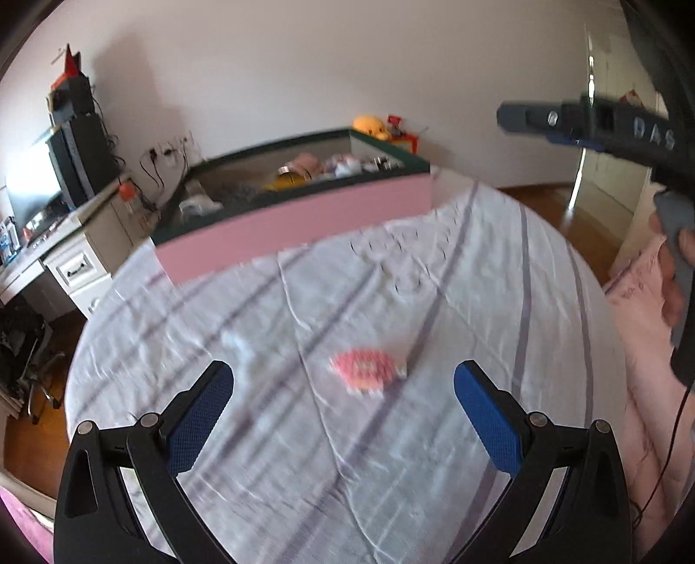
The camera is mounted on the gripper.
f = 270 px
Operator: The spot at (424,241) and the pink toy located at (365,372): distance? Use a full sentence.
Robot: The straight-line distance between the spot at (424,241) and the pink toy located at (365,372) is 0.149 metres.
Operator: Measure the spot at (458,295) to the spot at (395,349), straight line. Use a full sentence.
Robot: The segment joining the spot at (458,295) and the spot at (395,349) has a length of 0.066 metres.
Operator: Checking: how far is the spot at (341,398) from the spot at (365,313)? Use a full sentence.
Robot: Between the spot at (341,398) and the spot at (365,313), the distance is 0.064 metres.
